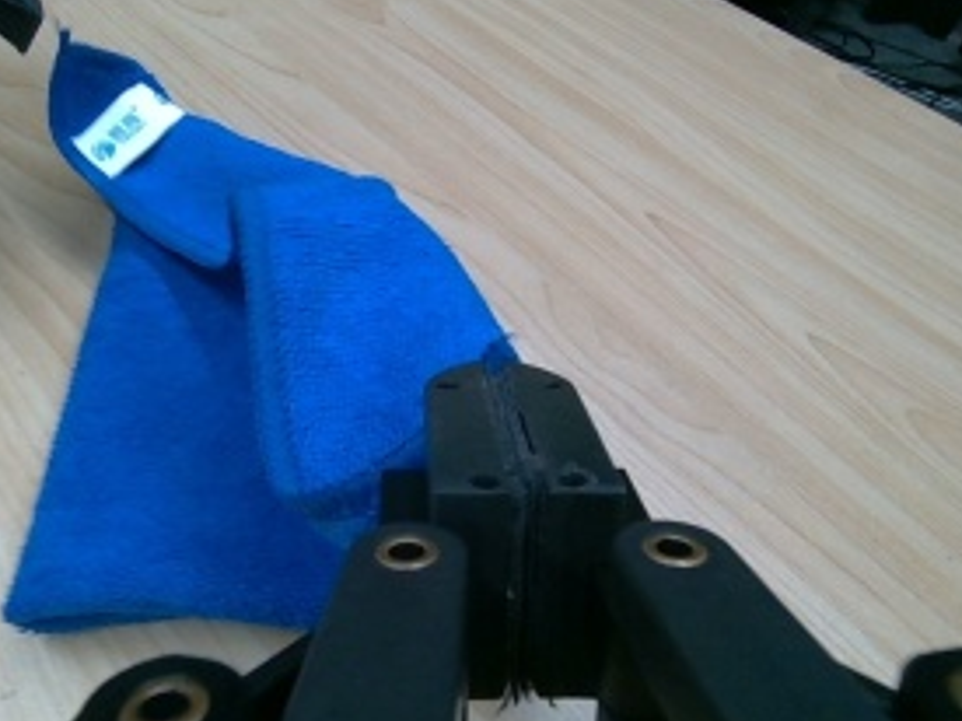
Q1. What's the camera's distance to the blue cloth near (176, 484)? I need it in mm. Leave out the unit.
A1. 200

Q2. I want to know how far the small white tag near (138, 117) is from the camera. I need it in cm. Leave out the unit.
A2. 24.9

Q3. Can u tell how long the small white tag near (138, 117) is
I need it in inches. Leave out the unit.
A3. 1.2

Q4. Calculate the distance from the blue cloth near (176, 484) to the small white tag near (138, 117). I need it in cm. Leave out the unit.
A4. 12.7

